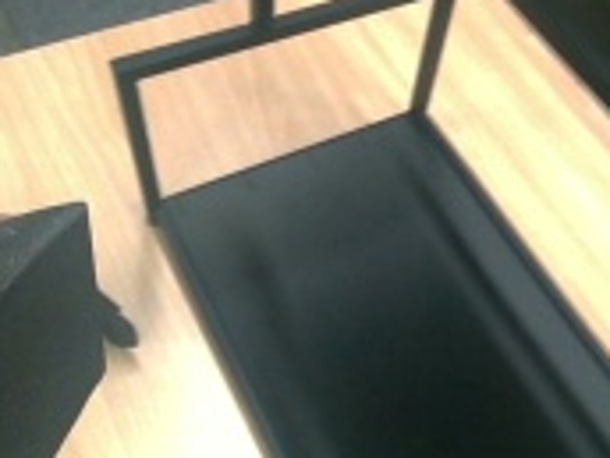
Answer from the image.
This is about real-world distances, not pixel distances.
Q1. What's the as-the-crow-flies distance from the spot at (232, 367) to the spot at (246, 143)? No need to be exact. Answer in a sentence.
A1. Between the spot at (232, 367) and the spot at (246, 143), the distance is 163 mm.

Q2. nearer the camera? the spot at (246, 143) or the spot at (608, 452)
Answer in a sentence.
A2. For the spot at (246, 143) versus the spot at (608, 452), closer to the camera is the spot at (608, 452).

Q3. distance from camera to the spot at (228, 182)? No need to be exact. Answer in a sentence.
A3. In this image, the depth of the spot at (228, 182) is roughly 502 mm.

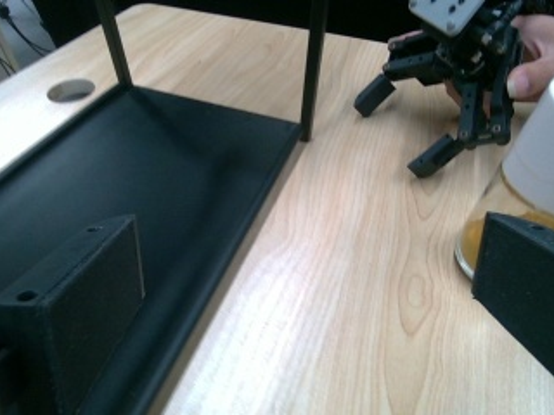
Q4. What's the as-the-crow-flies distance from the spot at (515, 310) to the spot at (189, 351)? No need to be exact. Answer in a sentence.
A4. Between the spot at (515, 310) and the spot at (189, 351), the distance is 180 mm.

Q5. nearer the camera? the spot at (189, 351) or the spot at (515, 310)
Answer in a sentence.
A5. For the spot at (189, 351) versus the spot at (515, 310), closer to the camera is the spot at (515, 310).

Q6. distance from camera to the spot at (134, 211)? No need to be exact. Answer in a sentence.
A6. In this image, the depth of the spot at (134, 211) is roughly 280 mm.

